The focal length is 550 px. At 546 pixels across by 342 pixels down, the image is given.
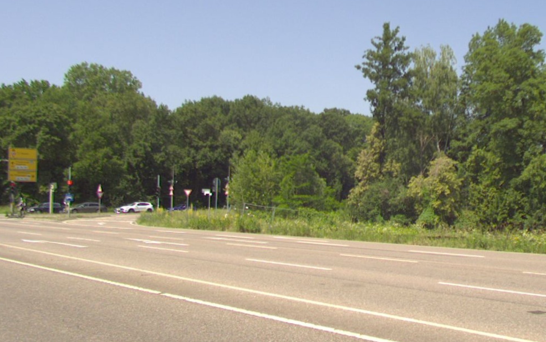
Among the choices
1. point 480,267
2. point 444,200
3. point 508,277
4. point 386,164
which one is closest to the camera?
point 508,277

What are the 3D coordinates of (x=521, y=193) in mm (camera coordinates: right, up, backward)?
(22239, -1906, -46757)

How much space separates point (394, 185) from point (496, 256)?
1455 inches

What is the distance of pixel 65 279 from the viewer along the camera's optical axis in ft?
35.0

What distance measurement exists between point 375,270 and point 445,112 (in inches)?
2327

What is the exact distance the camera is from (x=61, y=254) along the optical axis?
1655cm

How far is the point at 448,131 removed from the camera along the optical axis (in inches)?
2585

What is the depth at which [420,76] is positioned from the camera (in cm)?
6766

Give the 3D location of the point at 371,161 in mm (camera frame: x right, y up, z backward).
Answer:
(10786, 1031, -58803)

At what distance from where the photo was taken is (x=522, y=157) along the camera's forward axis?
47.3m

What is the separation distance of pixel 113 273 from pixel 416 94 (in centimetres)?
5271

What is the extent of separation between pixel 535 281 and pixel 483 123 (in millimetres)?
55548

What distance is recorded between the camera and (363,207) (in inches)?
2131

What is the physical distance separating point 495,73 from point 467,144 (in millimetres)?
11312

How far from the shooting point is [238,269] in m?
12.5

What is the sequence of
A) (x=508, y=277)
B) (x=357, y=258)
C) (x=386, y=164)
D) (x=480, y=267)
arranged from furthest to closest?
(x=386, y=164) > (x=357, y=258) > (x=480, y=267) > (x=508, y=277)

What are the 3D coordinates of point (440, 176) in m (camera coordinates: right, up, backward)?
(15.79, -0.44, -50.14)

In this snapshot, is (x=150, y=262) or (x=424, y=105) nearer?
(x=150, y=262)

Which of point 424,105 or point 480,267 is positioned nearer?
point 480,267

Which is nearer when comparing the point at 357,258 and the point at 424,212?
the point at 357,258

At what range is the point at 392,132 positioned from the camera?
6006 centimetres

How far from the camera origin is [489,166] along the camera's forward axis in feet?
154

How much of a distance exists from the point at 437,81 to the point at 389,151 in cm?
1047
